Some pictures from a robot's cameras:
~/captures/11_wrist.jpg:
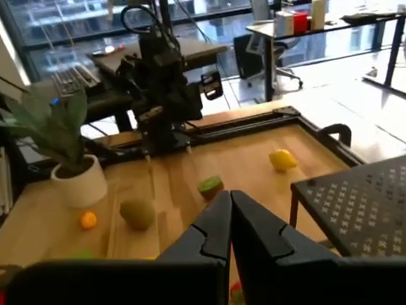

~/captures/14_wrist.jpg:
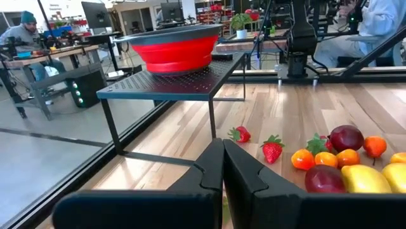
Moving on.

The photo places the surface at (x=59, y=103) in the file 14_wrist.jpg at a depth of three hundred fifty-six centimetres.
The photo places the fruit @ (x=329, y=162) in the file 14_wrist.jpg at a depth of thirty-one centimetres.
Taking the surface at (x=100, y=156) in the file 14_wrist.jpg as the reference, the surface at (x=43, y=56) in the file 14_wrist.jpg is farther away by two hundred twenty-six centimetres.
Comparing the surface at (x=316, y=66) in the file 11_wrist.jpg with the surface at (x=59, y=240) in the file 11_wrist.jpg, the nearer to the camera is the surface at (x=59, y=240) in the file 11_wrist.jpg.
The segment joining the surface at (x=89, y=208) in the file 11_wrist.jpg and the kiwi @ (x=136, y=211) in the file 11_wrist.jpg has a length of fifteen centimetres.
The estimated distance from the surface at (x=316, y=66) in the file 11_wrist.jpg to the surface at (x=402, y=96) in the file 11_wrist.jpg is one hundred thirty-six centimetres.
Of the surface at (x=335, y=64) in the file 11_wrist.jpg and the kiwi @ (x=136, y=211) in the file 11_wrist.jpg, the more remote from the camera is the surface at (x=335, y=64) in the file 11_wrist.jpg.
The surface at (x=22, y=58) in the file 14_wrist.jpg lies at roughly two hundred seventy-seven centimetres from the camera.
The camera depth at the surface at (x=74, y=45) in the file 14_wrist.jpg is three hundred fifteen centimetres.
